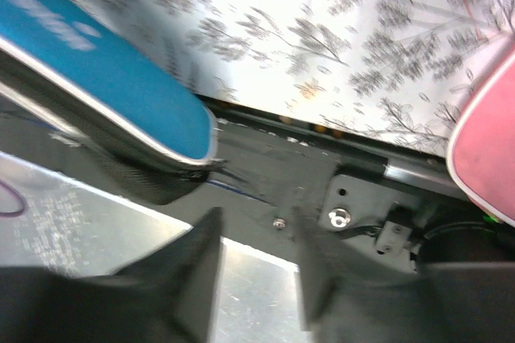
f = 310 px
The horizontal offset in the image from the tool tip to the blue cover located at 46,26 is 10.8 cm to the left.
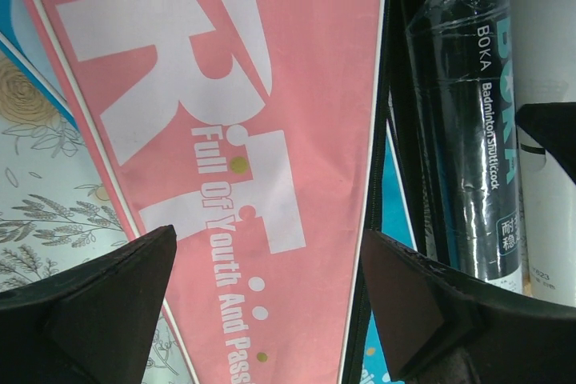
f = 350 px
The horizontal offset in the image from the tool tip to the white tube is 21.0 cm to the right.
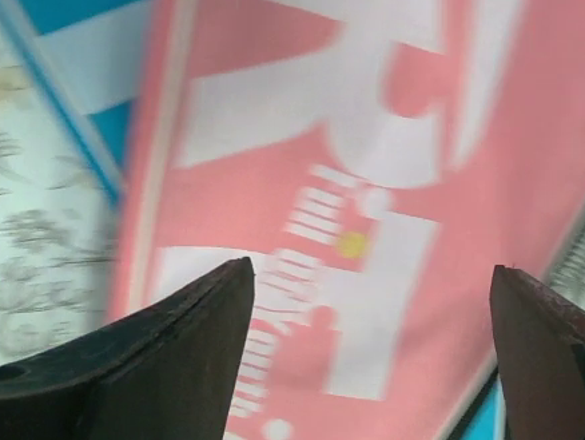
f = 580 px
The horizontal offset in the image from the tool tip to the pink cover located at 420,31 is 1.6 cm to the right.
